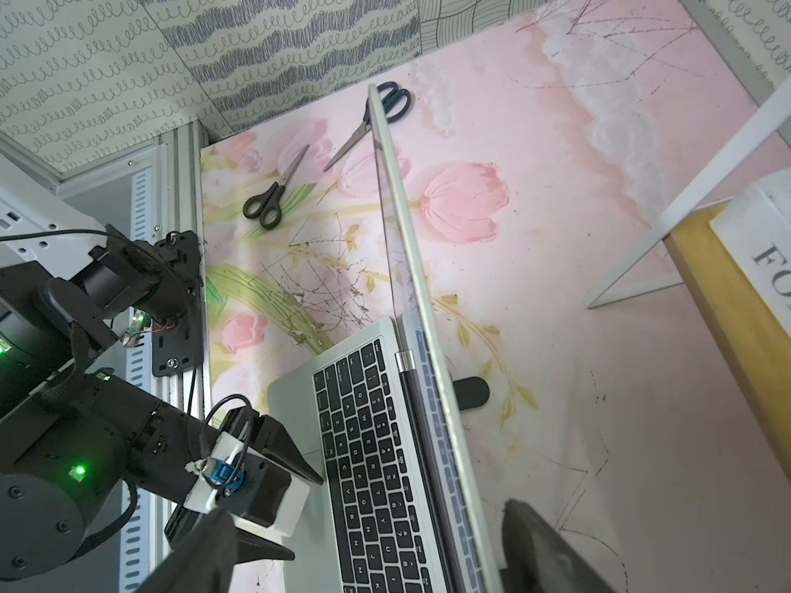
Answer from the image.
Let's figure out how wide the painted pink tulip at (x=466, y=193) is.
The physical width of the painted pink tulip at (x=466, y=193) comes out to 10.7 centimeters.
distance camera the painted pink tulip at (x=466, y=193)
The range from the camera to the painted pink tulip at (x=466, y=193) is 46.9 centimeters.
